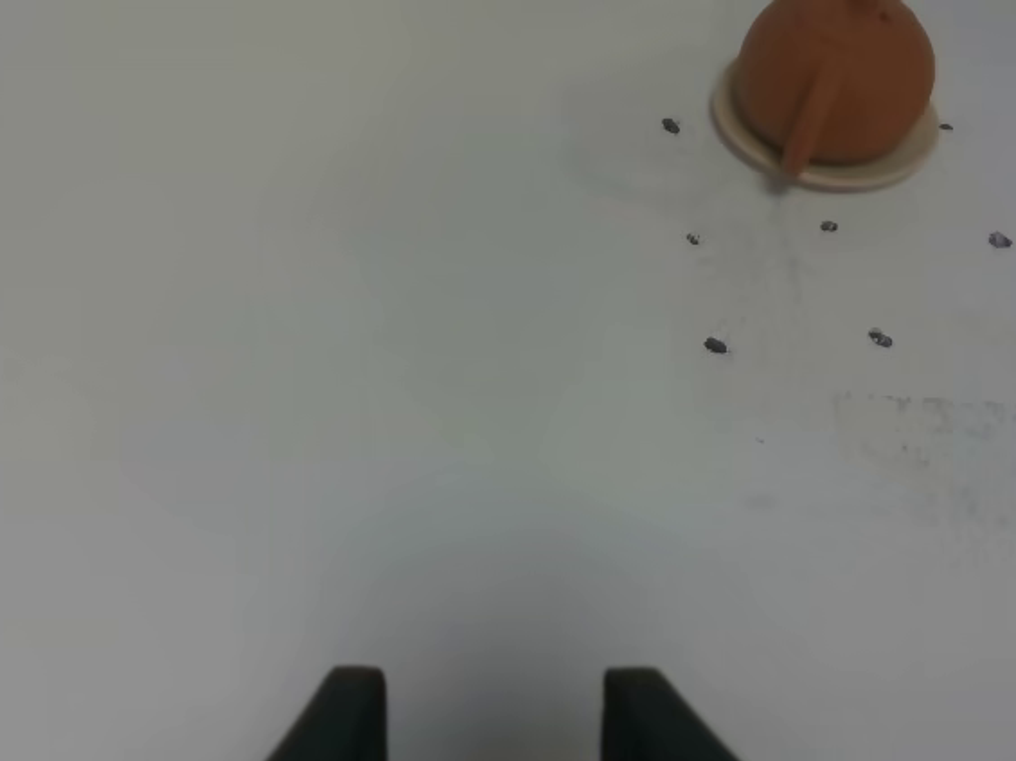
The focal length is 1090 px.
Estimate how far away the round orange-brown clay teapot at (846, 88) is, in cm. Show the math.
True span: about 8.7 cm
Edge pixels: (734, 88), (932, 88)
Span in pixels = 932 - 734 = 198 px
Distance = focal length * true span / span in pixels = 1090 * 8.7 / 198 = 47.9 cm
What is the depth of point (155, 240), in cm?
48.0
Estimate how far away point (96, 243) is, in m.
0.478
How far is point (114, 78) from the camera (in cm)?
54.5
